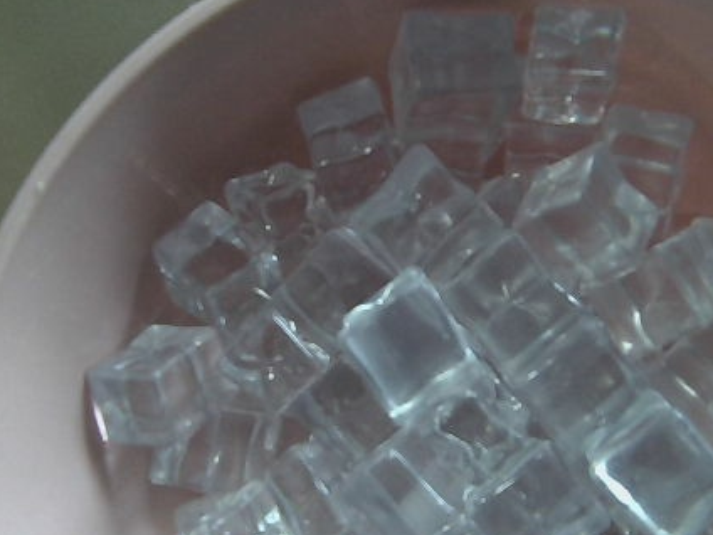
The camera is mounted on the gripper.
(1) Give a pixel on the pinkish bowl, and its distance along the optical axis in cm.
Solution: [17, 391], 15.2 cm
(2) Guess how far the ice at [411, 349] is from the lens. Use a full sentence.
Solution: The distance between the lens and the ice at [411, 349] is 15.2 cm.
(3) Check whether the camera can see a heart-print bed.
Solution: No
